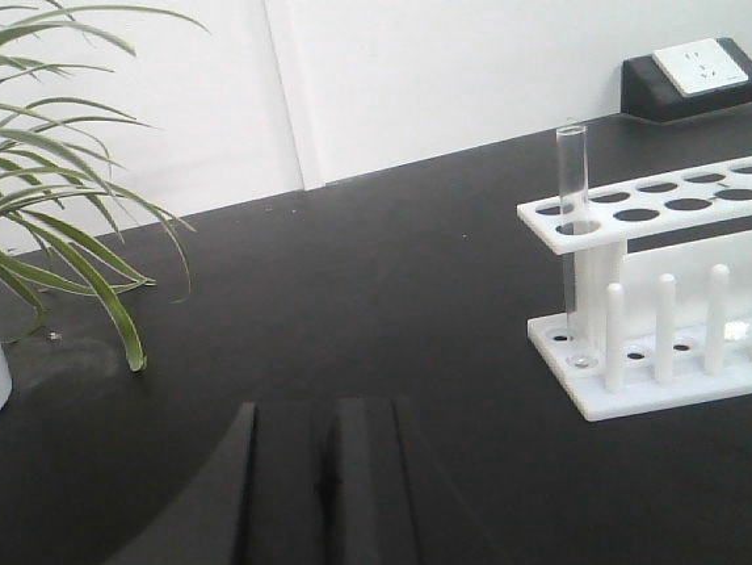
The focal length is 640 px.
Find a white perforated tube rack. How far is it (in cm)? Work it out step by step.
Pixel: (667, 331)
Edges: (630, 180), (669, 407)
Size in the image = √((669 − 630)² + (407 − 180)²) = 230 px
True size ≈ 14.0 cm
Depth = focal length × true size ÷ size in the image = 640 × 14.0 ÷ 230 = 39.0 cm
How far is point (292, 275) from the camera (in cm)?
61.5
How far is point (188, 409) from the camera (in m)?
0.445
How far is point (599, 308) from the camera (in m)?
0.384
